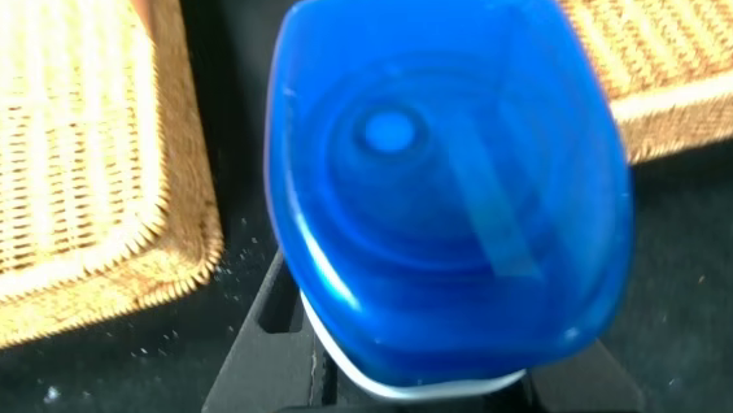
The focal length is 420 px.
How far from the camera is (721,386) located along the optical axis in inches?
7.28

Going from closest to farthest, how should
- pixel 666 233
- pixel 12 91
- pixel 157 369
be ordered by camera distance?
pixel 157 369, pixel 666 233, pixel 12 91

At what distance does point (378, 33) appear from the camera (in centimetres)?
6.6

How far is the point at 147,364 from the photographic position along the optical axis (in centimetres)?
18.6

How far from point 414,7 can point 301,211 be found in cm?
3.8

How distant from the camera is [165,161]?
0.15 metres

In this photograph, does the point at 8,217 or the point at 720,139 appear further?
the point at 720,139

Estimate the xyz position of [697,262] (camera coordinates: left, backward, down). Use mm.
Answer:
(-160, -204, 27)

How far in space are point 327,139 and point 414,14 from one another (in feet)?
0.08

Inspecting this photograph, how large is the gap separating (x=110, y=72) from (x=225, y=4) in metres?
0.08

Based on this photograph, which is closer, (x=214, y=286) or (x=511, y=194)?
(x=511, y=194)

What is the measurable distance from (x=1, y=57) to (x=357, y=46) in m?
0.28

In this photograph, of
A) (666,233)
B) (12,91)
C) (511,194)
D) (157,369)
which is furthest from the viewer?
(12,91)

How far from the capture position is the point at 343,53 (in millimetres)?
65

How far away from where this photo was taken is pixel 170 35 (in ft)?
0.68

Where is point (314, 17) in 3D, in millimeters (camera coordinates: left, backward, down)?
(8, -68, -31)

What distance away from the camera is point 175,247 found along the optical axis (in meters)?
0.16

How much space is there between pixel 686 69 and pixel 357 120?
0.26 m

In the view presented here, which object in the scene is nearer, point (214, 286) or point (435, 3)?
point (435, 3)

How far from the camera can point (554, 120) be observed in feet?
0.20

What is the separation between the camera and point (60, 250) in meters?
0.20

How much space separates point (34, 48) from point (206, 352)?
8.20 inches

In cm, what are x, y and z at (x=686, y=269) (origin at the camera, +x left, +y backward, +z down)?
(-15.4, -20.3, 3.0)
